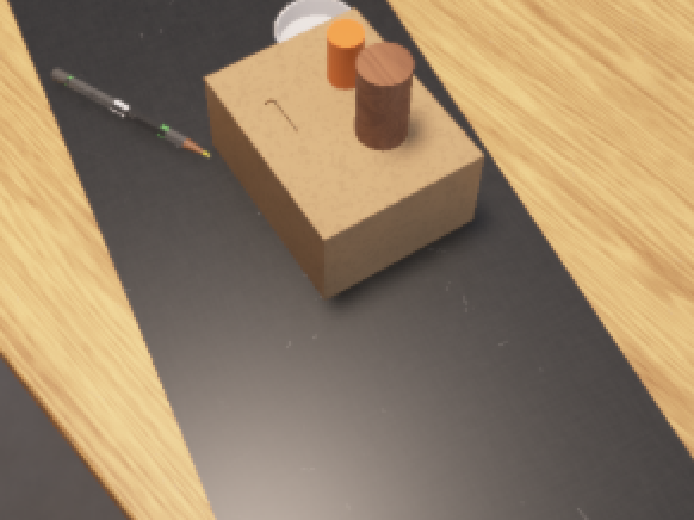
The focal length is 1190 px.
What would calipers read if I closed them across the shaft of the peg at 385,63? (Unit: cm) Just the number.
3.5
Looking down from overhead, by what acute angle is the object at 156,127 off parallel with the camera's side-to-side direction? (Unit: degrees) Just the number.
32
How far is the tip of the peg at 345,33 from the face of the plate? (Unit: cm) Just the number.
4.3
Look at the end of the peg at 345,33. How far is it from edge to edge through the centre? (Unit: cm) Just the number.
2.5
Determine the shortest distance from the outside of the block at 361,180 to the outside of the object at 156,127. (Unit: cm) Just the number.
0.8
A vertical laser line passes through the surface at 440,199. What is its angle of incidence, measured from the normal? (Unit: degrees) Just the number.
90
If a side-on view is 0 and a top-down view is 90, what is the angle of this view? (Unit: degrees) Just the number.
59
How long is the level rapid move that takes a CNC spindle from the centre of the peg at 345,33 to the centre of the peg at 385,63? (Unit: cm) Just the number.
5.1
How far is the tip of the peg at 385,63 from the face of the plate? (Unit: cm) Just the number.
6.5
